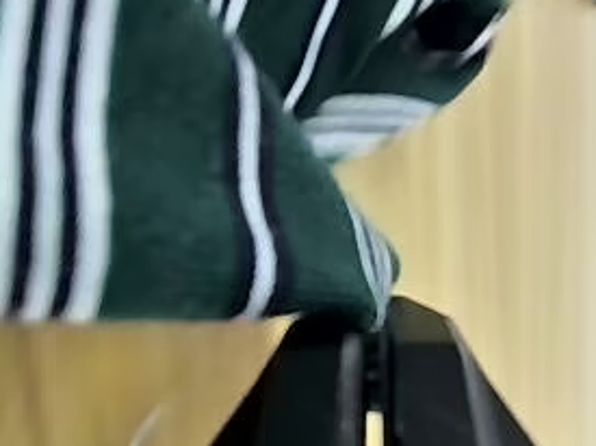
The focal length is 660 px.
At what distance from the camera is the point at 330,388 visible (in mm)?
71

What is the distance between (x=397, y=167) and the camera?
185 mm

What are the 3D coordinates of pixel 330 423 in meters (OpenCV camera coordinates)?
(0.003, 0.021, 0.067)

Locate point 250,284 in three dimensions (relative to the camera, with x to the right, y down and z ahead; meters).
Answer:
(-0.006, 0.008, 0.082)

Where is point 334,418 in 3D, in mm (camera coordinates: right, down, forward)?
(4, 21, 68)

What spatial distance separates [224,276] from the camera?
0.08 meters

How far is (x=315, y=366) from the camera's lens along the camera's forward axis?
0.07 metres

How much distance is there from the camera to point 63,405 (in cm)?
10.9

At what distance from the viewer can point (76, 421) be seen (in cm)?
11.1

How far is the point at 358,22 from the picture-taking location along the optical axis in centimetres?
13.5

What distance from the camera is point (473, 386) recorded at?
0.07m

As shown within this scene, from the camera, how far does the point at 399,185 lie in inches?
7.39
